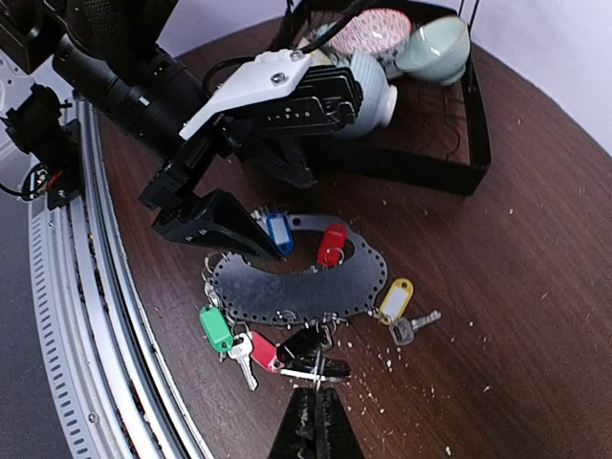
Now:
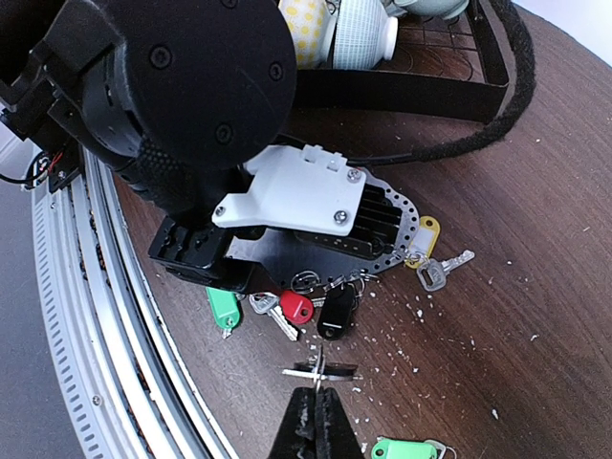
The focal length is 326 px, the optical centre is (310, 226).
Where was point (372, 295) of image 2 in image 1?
[349, 345]
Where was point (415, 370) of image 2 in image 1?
[382, 411]
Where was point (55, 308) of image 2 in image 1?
[52, 326]
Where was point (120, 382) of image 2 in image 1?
[115, 402]
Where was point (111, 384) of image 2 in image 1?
[106, 404]
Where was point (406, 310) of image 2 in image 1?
[378, 360]
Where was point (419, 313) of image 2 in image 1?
[388, 363]
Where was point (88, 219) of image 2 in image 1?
[87, 242]
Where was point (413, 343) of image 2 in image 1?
[381, 388]
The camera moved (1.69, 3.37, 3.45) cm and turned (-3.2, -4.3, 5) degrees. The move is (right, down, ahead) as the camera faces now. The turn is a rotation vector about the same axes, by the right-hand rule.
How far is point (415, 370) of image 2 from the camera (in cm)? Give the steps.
Same point in image 1: (382, 411)
Lens distortion: too large to triangulate
Depth by eye ≈ 21.9 cm
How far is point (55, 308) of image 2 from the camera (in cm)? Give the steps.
Same point in image 1: (52, 326)
Lens distortion: too large to triangulate
Depth by eye ≈ 28.8 cm
